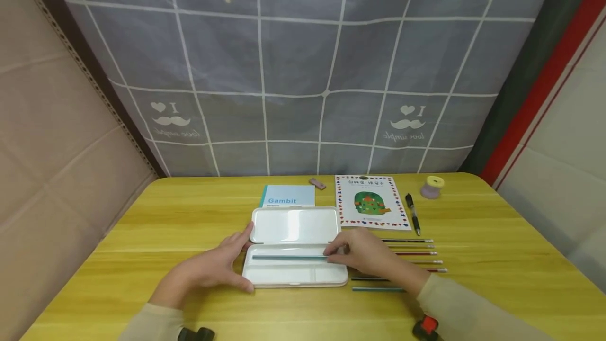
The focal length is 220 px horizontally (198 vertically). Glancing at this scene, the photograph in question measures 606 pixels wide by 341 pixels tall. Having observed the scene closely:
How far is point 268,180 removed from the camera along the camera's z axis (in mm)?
675

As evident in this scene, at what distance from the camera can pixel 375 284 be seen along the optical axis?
16.21 inches

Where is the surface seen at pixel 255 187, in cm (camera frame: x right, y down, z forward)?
(-14.1, 5.7, 64.3)

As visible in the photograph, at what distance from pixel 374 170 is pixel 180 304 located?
576 millimetres

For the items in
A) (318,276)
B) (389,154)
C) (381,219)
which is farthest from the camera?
(389,154)

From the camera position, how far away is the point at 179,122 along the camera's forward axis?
1.865 ft

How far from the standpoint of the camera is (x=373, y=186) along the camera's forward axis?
61.9 cm

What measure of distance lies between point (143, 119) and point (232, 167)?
0.863 feet

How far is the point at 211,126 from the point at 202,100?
8.0 cm

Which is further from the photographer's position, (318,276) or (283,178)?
(283,178)

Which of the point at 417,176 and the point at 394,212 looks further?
the point at 417,176

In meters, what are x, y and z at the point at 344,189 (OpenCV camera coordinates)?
(0.113, 0.061, 0.616)

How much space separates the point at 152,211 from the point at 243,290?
35.0 cm

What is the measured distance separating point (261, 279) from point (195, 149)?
0.433 meters

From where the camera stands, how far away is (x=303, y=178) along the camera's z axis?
670 millimetres

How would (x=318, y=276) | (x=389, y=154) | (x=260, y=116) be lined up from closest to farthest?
(x=318, y=276) < (x=260, y=116) < (x=389, y=154)

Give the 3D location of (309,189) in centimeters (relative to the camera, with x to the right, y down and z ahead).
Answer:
(1.6, 6.1, 63.0)

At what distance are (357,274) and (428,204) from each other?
285 millimetres

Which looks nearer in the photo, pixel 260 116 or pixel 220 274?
pixel 220 274

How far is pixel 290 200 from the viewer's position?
0.594 metres

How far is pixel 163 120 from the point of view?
56.5 centimetres

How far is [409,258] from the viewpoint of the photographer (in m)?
0.443

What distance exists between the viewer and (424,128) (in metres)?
0.596
